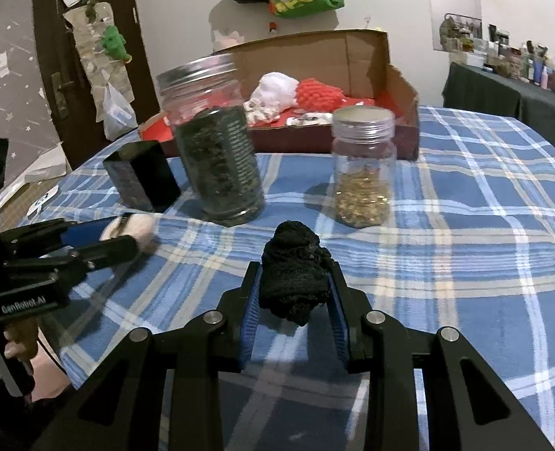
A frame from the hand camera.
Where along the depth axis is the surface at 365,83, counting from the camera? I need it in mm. 394 millimeters from the camera.
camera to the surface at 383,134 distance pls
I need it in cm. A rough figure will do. 13 centimeters from the camera.
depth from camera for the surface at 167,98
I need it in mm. 137 millimeters or so.
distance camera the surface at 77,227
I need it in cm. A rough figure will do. Approximately 16 centimeters.
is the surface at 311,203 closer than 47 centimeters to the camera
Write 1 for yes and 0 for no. 1
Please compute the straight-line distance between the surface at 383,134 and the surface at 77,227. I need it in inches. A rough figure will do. approx 9 inches
